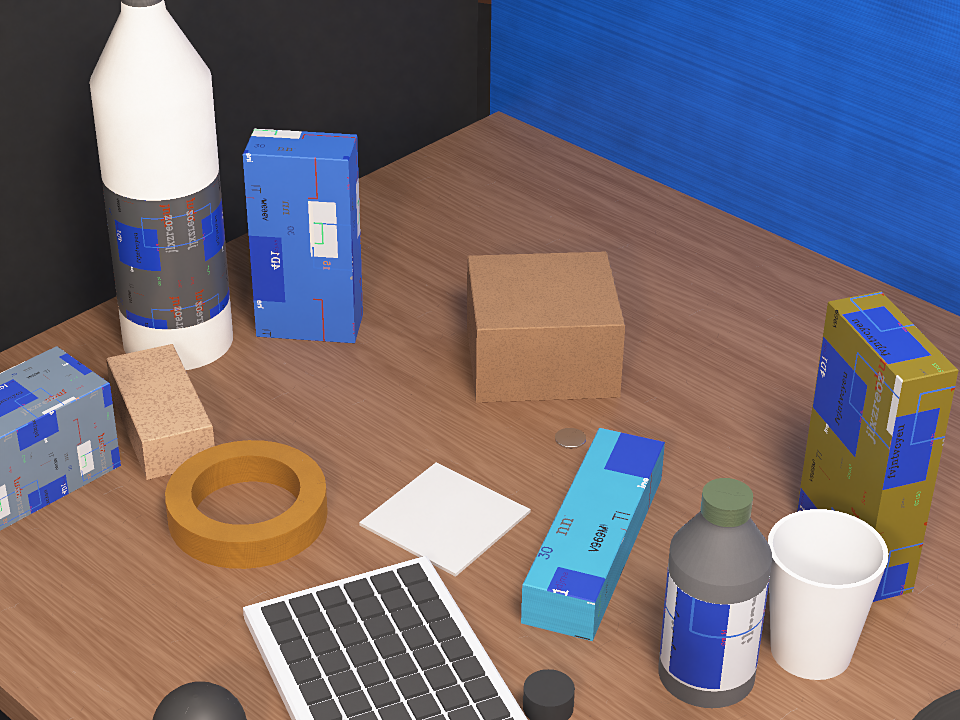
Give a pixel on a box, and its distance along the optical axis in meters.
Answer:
(304,234), 1.379 meters

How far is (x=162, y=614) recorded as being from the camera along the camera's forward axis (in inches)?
46.30

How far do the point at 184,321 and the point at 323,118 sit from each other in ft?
1.15

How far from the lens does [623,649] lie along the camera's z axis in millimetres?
1154

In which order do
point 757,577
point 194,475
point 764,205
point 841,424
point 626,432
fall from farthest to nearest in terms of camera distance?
point 764,205 → point 626,432 → point 194,475 → point 841,424 → point 757,577

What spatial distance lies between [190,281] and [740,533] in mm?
511

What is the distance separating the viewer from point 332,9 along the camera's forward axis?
160.7 centimetres

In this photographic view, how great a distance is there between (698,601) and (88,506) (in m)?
0.46

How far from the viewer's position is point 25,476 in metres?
1.24

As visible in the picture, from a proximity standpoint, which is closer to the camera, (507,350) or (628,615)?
(628,615)

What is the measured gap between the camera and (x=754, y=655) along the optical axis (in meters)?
1.10

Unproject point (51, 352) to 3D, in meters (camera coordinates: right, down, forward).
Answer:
(-0.310, -0.005, 1.288)

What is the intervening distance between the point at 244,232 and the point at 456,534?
0.51m

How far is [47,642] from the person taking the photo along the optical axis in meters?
1.15

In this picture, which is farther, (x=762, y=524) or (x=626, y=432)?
(x=626, y=432)

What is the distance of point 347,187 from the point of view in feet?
4.43

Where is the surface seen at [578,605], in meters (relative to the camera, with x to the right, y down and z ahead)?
(0.063, 0.158, 1.145)

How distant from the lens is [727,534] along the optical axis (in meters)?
1.05
